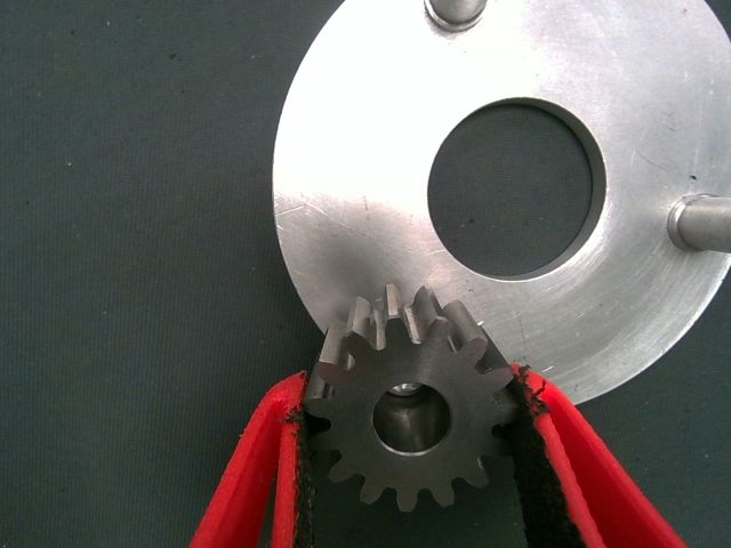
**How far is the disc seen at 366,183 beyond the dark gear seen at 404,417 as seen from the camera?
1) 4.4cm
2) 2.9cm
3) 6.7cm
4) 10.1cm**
2

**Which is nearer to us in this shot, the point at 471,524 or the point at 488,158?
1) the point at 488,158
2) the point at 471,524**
1

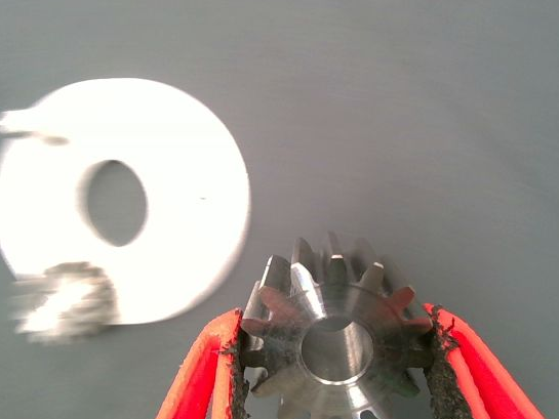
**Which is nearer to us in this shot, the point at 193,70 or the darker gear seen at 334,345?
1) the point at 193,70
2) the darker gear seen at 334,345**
2

